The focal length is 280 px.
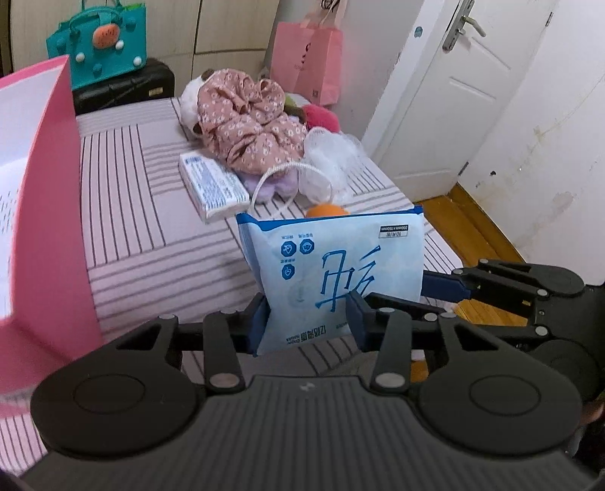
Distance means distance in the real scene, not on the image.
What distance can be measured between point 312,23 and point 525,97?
1123 millimetres

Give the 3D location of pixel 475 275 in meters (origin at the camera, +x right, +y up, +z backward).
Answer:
(0.109, -0.027, -0.155)

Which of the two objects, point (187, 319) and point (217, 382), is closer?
point (217, 382)

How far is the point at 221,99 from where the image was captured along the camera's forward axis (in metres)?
0.208

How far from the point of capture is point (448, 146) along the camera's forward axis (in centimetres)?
112.5

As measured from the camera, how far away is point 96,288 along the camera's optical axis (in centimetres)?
15.6

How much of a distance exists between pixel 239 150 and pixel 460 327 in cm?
19.4

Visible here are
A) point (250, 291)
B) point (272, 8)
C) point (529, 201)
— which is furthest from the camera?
point (529, 201)

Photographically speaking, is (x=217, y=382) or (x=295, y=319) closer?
(x=217, y=382)

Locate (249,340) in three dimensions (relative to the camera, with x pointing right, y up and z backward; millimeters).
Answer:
(-20, -39, -96)

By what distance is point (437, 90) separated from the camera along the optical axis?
789 millimetres

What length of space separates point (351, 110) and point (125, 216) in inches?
30.71

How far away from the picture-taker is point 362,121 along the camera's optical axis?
0.805 meters

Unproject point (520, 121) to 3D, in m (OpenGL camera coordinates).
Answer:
(1.117, 0.582, -1.059)

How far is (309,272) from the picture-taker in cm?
13.7

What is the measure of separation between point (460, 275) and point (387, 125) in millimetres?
787

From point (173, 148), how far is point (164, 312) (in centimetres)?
18.1

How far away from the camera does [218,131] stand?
0.210 meters

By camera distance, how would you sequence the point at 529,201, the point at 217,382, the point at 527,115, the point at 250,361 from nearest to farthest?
the point at 217,382 < the point at 250,361 < the point at 527,115 < the point at 529,201

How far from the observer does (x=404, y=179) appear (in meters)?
1.173

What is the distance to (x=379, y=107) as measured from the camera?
2.457 ft

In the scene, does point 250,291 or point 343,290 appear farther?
point 250,291

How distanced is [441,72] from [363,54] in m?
0.269
